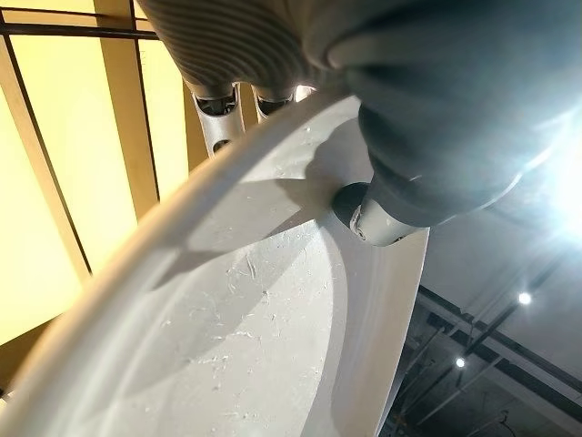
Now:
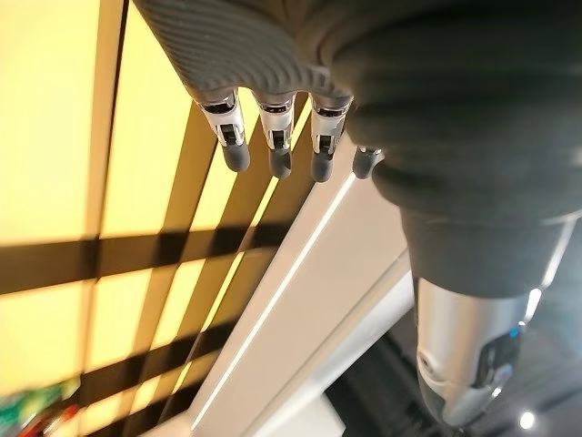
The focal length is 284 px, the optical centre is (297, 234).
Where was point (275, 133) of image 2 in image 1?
moved
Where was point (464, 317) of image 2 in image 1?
moved
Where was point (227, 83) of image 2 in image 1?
on the gripper
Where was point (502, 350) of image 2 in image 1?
on the gripper
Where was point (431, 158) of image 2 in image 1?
on the gripper
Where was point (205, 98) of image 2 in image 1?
on the gripper
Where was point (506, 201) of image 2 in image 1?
moved
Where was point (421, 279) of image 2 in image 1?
on the gripper
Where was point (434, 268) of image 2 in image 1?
on the gripper
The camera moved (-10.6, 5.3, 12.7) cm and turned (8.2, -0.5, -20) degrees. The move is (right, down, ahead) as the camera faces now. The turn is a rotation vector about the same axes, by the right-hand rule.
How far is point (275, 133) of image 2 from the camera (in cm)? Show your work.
In image 1: it moved, so can't triangulate
Depth ~ 16.0 cm
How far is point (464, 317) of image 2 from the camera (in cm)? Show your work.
In image 1: it moved, so can't triangulate
Depth ~ 6.5 cm
